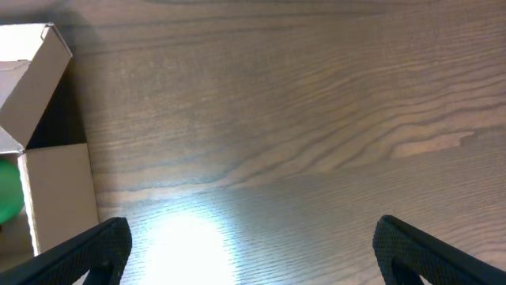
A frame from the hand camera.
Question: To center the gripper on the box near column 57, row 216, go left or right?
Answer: Left.

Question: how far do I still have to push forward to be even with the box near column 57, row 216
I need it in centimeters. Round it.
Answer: 13 cm.

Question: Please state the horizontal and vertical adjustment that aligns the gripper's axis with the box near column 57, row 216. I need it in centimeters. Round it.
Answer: Left: 20 cm, then down: 11 cm.

